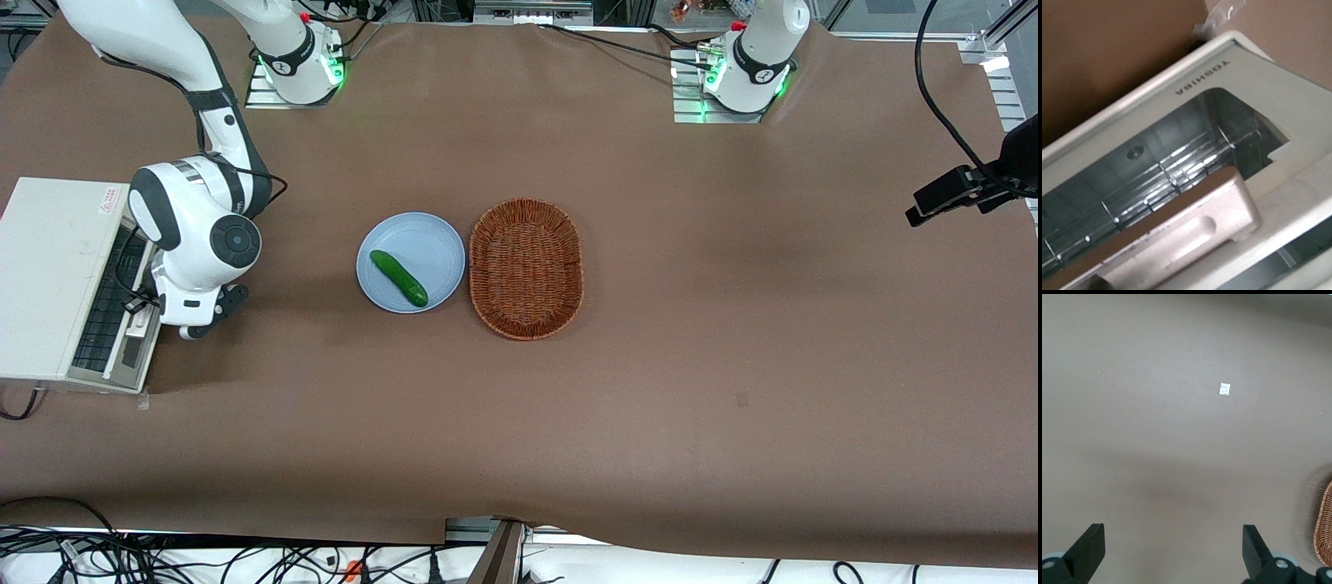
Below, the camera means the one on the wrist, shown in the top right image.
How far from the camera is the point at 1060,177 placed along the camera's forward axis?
270 mm

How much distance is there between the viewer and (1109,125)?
0.29 m

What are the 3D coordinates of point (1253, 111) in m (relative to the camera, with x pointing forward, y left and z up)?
(0.253, -0.039, 0.020)

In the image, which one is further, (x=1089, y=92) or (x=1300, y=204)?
(x=1089, y=92)

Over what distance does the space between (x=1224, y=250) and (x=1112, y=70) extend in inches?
7.25

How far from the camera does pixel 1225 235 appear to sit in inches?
6.42

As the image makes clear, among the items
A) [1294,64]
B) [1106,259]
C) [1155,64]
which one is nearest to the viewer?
[1106,259]

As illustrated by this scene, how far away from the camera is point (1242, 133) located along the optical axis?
0.27 meters

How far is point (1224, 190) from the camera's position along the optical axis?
0.501ft

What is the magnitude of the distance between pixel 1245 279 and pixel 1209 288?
52 millimetres

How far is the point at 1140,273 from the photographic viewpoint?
0.15 metres

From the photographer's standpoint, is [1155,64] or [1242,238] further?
[1155,64]

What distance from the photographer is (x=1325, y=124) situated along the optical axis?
22.0 centimetres

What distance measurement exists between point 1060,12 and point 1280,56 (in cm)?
23.6

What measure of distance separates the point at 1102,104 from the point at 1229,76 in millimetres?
105

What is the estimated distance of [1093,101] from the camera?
1.033ft

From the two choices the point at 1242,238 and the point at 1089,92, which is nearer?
the point at 1242,238

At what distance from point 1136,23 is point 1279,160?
0.14 metres

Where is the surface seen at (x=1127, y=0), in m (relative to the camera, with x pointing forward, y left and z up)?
(0.271, 0.040, 0.095)

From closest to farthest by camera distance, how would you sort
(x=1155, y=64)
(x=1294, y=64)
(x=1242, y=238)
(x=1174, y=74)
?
(x=1242, y=238), (x=1174, y=74), (x=1155, y=64), (x=1294, y=64)

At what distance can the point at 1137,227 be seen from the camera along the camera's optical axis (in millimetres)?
150

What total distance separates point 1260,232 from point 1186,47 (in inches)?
7.85

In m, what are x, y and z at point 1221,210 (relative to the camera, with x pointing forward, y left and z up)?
(0.156, -0.013, -0.025)
